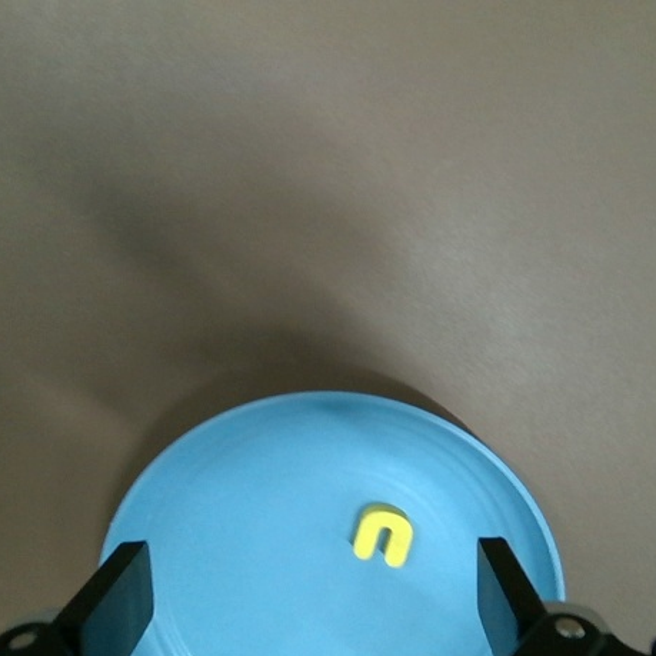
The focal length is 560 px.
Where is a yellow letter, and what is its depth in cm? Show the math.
Pixel: (400, 538)
Edge pixels: (357, 527), (411, 541)
Apparent size = √((411 − 357)² + (541 − 527)²) = 56 px
True size ≈ 2.4 cm
Depth = focal length × true size ÷ apparent size = 560 × 2.4 ÷ 56 = 24.0 cm
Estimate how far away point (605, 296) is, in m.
0.233
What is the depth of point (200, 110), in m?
0.221
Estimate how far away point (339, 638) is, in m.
0.253
